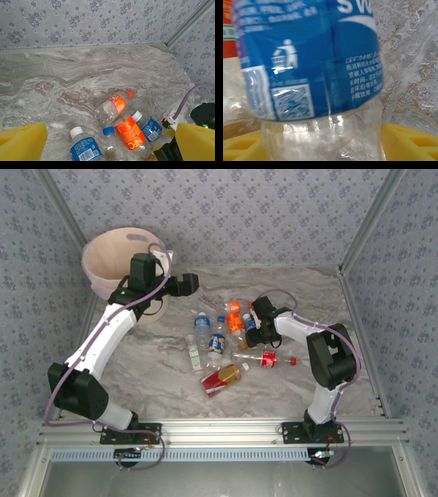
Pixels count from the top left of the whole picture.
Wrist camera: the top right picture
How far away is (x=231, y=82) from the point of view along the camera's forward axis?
0.343 feet

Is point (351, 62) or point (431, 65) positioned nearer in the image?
point (351, 62)

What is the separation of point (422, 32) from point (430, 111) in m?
0.063

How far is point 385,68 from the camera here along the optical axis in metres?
0.101

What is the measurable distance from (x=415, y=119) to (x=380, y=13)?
8.9 centimetres

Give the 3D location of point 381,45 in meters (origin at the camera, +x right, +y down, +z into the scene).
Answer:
(0.038, -0.027, 0.098)

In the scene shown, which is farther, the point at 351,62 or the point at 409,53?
the point at 409,53

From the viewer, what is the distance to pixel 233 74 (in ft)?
0.340

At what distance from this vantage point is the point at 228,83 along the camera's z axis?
0.105 meters

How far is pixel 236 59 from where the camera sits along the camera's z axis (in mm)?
102

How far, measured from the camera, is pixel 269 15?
1.47 inches

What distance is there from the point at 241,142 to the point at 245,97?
0.047 metres

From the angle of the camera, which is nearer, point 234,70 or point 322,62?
point 322,62

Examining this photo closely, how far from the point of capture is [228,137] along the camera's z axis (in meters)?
0.108

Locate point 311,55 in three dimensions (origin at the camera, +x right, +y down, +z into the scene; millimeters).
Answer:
(-5, -7, 37)

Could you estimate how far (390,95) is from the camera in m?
0.105

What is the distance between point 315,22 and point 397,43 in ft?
0.275
